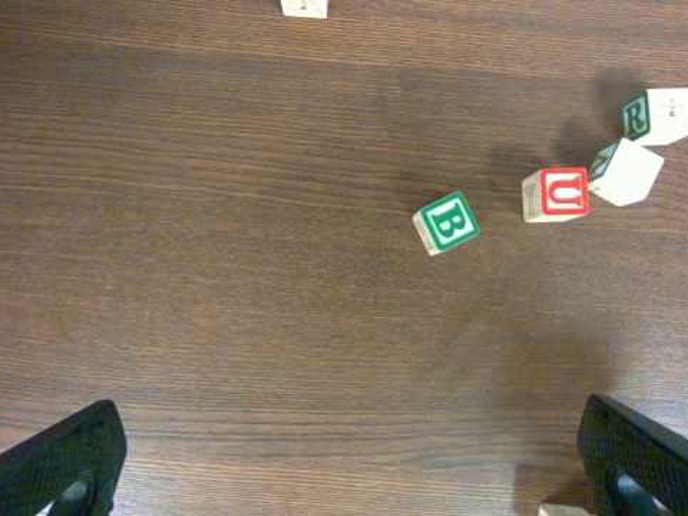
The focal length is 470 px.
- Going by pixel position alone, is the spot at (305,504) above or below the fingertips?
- below
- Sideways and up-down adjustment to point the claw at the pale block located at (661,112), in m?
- right: 0.199 metres / up: 0.026 metres
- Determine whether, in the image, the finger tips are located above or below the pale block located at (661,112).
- below
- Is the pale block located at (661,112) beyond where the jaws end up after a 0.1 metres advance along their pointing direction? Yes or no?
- yes
